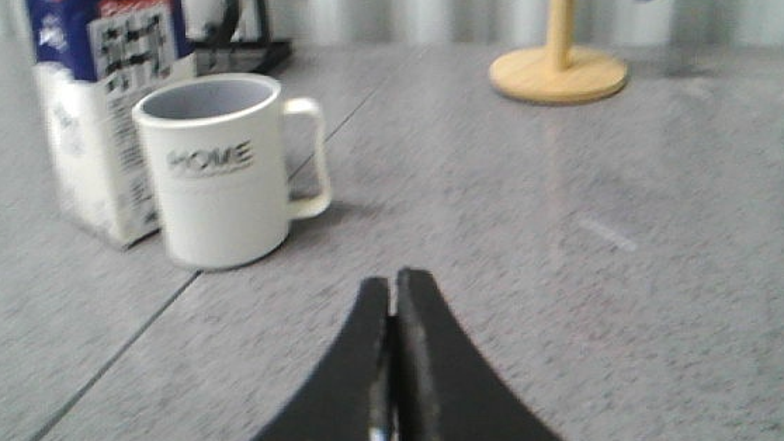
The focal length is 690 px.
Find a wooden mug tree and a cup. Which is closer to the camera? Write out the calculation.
Wooden mug tree: at (557, 70), depth: about 65.7 cm
Cup: at (210, 132), depth: about 37.6 cm
Compare the depths: 37.6 < 65.7
Closer to the camera: cup
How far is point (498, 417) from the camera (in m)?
0.073
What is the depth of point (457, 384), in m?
0.079
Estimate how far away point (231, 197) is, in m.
0.395
